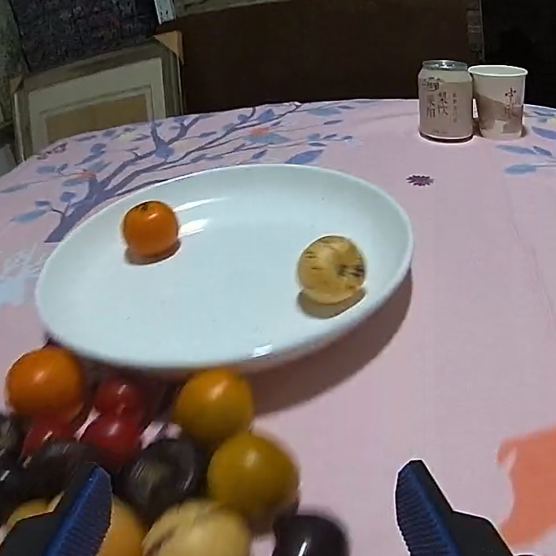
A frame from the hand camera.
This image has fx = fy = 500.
**Sweeping the yellow round fruit at pixel 250,470 farther from the paper cup: fingers go on which side of the yellow round fruit at pixel 250,470, right or left, in the camera view?**
right

**Would a gripper starting at the left edge of the image have less or more risk of hitting the paper cup than one at the right edge?**
less

**If an editor dragged the two together until they overlapped, respecting occlusion by depth, which of the yellow round fruit at pixel 250,470 or the pale yellow fruit at pixel 331,265 would stay fully visible?**
the yellow round fruit

**Under the rule 'ignore the paper cup unless it is the nearer of it and the pale yellow fruit at pixel 331,265 to the lens', is the paper cup ignored?**
yes

